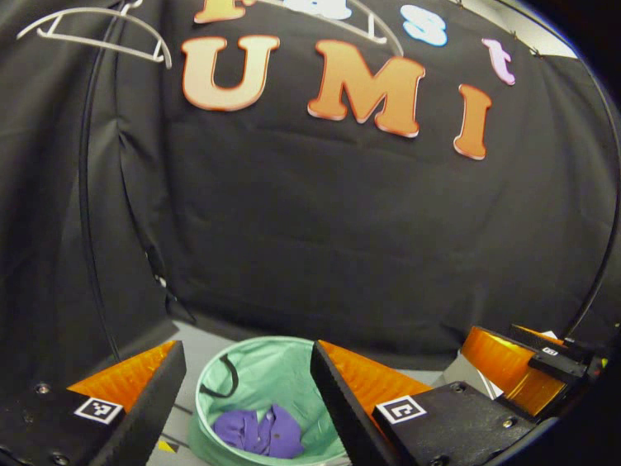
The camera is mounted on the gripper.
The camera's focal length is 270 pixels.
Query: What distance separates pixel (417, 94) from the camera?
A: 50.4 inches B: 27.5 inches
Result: B
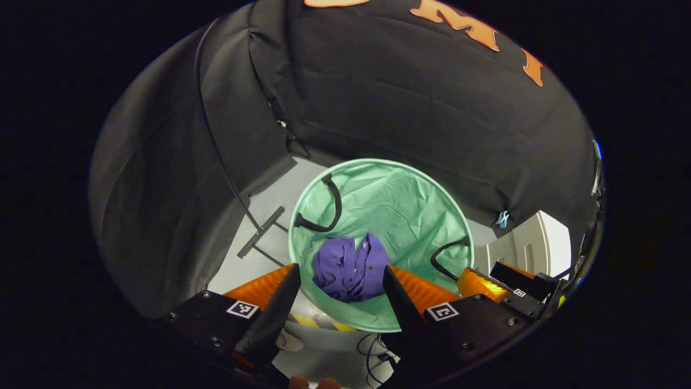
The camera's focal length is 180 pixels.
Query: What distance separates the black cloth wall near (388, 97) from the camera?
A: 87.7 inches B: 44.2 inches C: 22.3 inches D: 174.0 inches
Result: C
